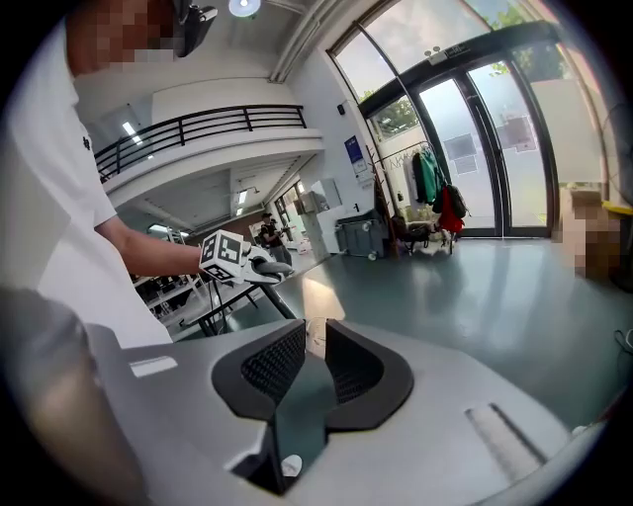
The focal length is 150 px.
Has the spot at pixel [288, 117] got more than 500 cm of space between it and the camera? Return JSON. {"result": false}
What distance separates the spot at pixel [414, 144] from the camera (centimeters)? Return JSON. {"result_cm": 154.9}
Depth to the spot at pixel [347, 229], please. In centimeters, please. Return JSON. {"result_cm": 274.5}
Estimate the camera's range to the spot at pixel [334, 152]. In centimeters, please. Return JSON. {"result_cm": 263.3}
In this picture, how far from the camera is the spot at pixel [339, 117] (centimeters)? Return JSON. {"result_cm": 214.2}
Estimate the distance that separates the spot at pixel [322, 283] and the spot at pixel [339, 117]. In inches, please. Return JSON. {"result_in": 114.0}
